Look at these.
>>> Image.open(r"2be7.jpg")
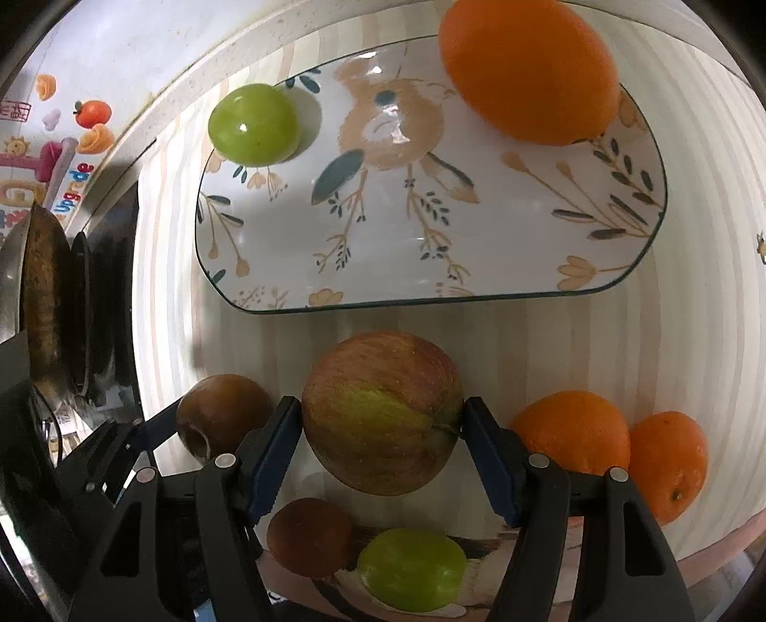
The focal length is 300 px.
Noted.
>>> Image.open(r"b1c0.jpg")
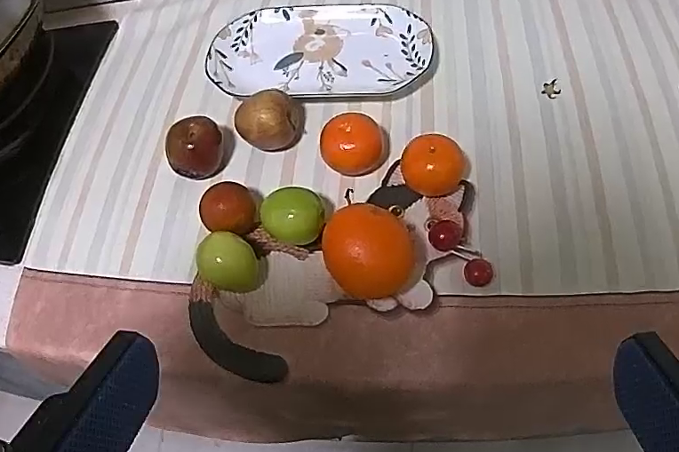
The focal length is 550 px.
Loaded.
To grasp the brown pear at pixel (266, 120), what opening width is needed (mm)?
Approximately 75 mm.
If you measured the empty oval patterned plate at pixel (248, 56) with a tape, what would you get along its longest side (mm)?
Approximately 280 mm.
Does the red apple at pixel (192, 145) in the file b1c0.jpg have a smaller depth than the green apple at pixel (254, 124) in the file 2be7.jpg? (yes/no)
No.
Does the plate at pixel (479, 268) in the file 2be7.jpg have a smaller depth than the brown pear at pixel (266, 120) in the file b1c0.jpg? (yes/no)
Yes.
